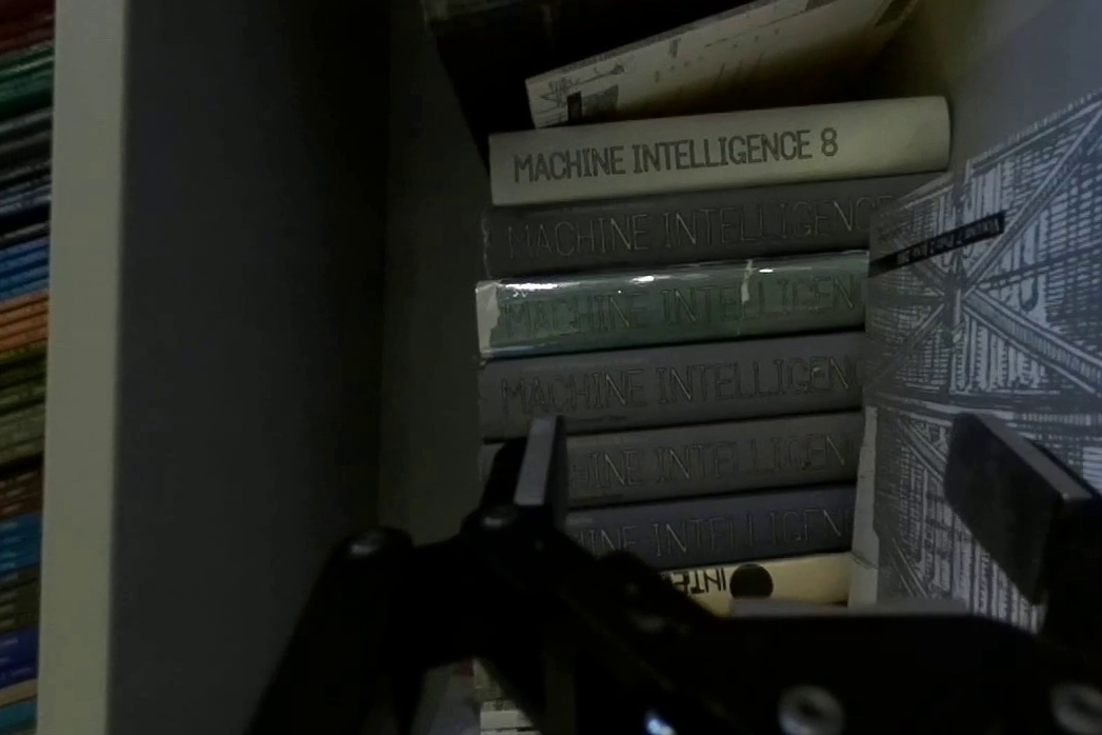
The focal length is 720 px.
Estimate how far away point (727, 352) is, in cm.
38.5
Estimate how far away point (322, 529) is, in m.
0.436
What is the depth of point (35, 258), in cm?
37.4
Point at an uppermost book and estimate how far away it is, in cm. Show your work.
Location: (864, 138)
Endpoints: (491, 169), (950, 132)
Span in the image = sqrt((950 - 491)^2 + (169 - 132)^2) = 460 px
Actual span ≈ 25.0 cm
Depth = focal length * actual span / span in the image = 720 * 25.0 / 460 = 39.1 cm
